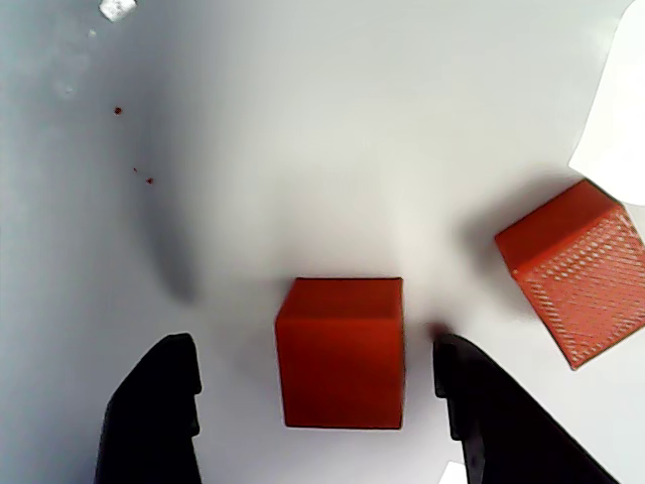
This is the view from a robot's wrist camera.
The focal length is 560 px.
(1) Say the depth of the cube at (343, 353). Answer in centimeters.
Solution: Around 9.1 cm
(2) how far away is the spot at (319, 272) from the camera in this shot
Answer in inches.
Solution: Around 4.2 in
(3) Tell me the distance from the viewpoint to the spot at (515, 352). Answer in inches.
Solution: Around 4.3 in
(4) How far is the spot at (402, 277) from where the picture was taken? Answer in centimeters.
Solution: Around 10.7 cm
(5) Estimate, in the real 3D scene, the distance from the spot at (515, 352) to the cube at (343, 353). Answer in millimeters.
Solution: Around 40 mm
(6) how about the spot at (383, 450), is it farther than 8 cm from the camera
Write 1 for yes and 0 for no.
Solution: 1
